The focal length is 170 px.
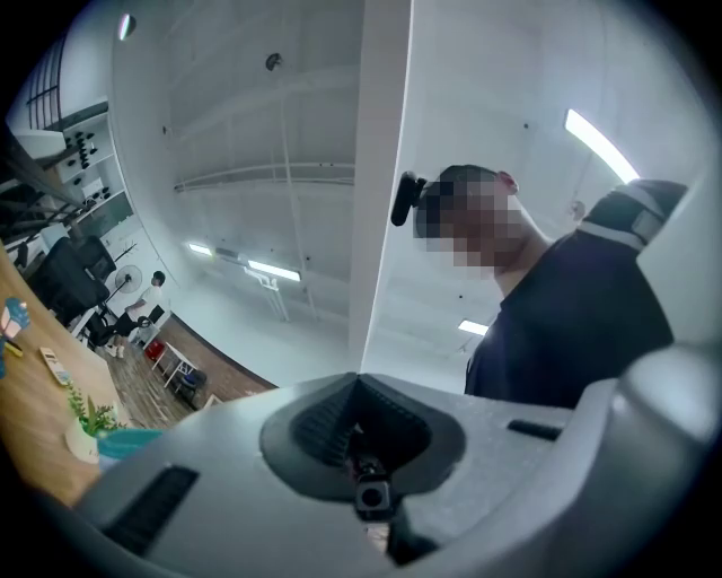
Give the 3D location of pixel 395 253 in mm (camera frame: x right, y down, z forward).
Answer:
(519, -516, 2405)

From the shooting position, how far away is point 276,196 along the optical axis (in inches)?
92.71

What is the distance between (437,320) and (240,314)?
4.443 m

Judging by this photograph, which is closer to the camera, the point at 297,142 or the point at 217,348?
the point at 297,142

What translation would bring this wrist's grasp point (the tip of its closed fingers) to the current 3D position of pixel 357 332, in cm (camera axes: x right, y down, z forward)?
(-3.5, 42.9, 174.3)

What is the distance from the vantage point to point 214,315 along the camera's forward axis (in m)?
3.580

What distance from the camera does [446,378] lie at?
308.9 cm

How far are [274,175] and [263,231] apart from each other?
3.937 feet

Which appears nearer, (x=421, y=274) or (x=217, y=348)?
(x=421, y=274)

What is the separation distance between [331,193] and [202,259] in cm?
467.8

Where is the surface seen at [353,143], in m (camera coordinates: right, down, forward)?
(-0.068, -1.708, 1.647)

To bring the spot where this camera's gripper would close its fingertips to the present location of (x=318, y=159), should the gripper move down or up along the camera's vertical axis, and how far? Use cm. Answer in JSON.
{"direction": "up", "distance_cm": 172.6}

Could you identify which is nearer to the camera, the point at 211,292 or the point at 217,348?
the point at 217,348

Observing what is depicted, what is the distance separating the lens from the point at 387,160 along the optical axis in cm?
73.1

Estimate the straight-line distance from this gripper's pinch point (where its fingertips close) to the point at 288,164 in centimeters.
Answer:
266.0

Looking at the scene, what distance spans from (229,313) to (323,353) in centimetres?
264.6

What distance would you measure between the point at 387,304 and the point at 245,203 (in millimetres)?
3244

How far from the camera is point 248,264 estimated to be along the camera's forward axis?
2.852 meters

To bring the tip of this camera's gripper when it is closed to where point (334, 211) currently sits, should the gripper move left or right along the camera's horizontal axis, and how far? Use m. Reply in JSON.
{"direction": "left", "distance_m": 0.362}

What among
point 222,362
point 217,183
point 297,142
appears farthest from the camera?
point 222,362

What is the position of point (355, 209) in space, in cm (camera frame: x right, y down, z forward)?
(-2.1, -47.3, 95.5)

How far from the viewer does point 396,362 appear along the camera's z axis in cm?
326.4

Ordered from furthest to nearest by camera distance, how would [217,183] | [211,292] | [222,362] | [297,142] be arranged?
[211,292], [222,362], [217,183], [297,142]

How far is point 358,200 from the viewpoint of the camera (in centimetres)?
91.4

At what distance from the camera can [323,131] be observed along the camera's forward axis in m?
1.611

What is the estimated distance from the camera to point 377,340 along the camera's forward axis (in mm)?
3535

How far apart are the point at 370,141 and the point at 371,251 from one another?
63.8 cm
